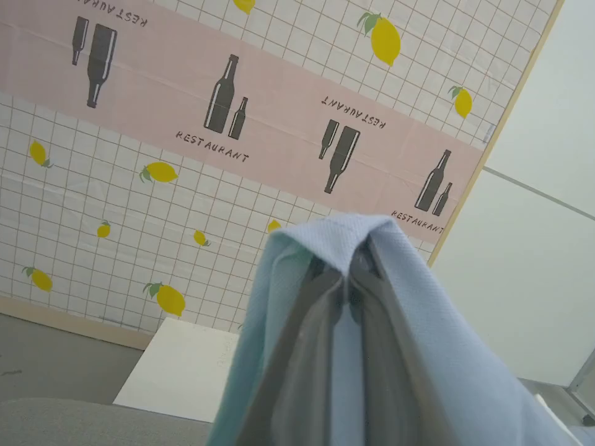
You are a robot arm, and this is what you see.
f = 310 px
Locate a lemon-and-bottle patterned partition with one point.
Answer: <186, 155>
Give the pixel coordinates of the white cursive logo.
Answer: I don't see any white cursive logo in this image.
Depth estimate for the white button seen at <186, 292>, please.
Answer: I can't answer that: there isn't a white button in the photo.
